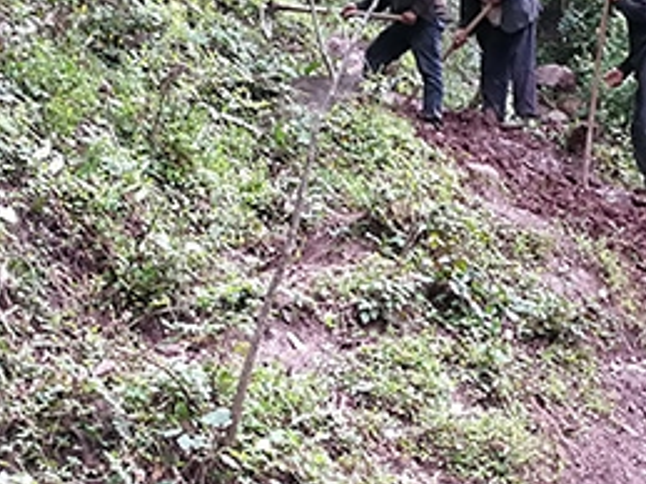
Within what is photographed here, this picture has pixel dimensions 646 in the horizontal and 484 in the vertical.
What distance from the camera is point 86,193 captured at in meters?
5.25

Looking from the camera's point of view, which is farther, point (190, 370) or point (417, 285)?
point (417, 285)

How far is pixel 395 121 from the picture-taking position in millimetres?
7813

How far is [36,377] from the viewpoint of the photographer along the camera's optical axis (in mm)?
4195

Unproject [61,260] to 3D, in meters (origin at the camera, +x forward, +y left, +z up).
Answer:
(4.95, 1.06, -0.08)

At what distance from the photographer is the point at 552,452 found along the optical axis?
488 centimetres

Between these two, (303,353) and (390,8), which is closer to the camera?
(303,353)

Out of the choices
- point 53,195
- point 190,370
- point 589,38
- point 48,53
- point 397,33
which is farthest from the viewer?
point 589,38

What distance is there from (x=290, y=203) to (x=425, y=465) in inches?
83.0

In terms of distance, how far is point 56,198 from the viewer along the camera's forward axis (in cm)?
515

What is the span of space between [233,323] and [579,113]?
7.55 m

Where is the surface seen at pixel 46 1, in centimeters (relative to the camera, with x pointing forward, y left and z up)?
(701, 159, 142)

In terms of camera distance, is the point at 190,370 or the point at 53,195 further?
the point at 53,195

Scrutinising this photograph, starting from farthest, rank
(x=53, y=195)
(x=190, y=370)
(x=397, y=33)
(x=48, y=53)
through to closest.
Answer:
(x=397, y=33), (x=48, y=53), (x=53, y=195), (x=190, y=370)

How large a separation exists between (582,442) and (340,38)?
451cm

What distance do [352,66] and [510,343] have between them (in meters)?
3.77

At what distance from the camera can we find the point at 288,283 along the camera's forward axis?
17.4ft

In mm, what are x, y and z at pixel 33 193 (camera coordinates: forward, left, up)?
(5118, 1211, 208)

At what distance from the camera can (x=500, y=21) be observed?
30.3 feet

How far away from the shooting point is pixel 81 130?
5.79 meters

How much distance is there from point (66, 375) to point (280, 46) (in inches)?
201

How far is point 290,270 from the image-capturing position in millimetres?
5458

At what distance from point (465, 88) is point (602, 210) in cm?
354
